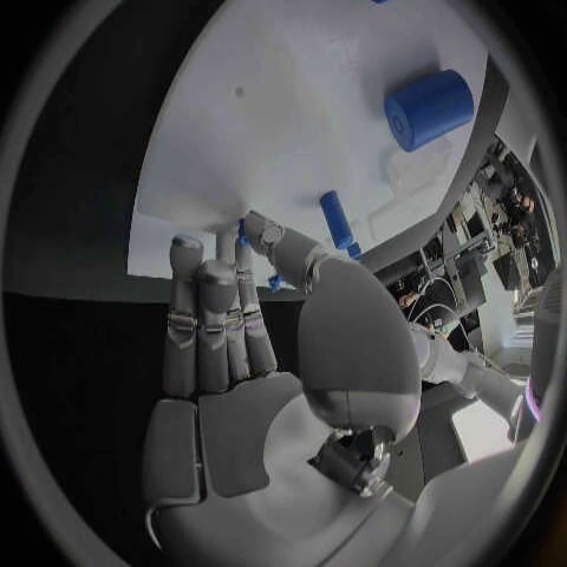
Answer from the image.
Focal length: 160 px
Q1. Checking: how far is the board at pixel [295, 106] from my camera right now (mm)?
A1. Close to 64 millimeters.

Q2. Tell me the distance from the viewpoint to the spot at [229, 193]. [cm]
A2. Maybe 10.1 centimeters.

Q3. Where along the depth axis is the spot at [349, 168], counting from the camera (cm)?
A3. Approximately 11.2 centimeters.

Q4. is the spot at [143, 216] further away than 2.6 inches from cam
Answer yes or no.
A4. Yes.

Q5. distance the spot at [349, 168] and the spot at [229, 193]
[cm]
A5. My estimate is 9.7 centimeters.

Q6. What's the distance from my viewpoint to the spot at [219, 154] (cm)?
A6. 7.4 centimeters or so.

